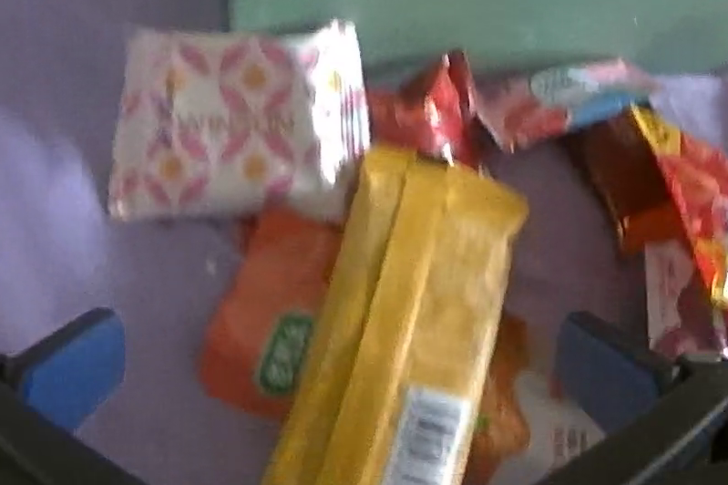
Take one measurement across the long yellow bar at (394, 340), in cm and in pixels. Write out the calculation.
Real size ≈ 4.8 cm
Edge pixels: (317, 316), (489, 371)
Apparent size = √((489 − 317)² + (371 − 316)²) = 181 px
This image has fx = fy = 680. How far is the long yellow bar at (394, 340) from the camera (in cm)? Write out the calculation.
Distance = focal length × real size ÷ apparent size = 680 × 4.8 ÷ 181 = 18.0 cm
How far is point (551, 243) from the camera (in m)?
0.216
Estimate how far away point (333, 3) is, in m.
0.203
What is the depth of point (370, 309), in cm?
17.1
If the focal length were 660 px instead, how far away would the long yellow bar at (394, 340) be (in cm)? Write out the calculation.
Distance = focal length × real size ÷ apparent size = 660 × 4.8 ÷ 181 = 17.5 cm
